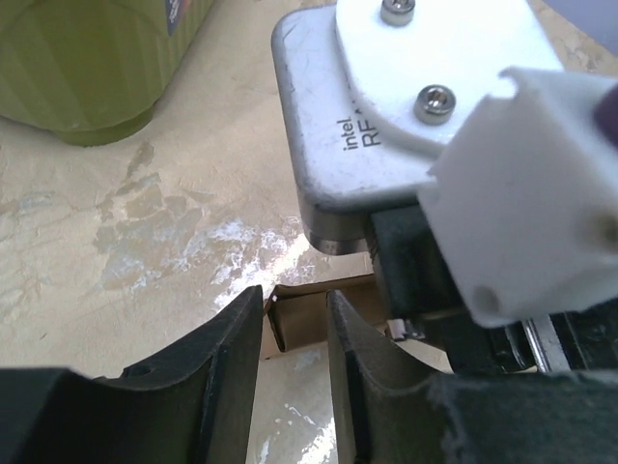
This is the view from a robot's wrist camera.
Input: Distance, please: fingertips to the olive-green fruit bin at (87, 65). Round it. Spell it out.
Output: Eighteen centimetres.
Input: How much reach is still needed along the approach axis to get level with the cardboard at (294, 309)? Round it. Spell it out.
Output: One centimetre.
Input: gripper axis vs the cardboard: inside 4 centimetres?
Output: Yep.
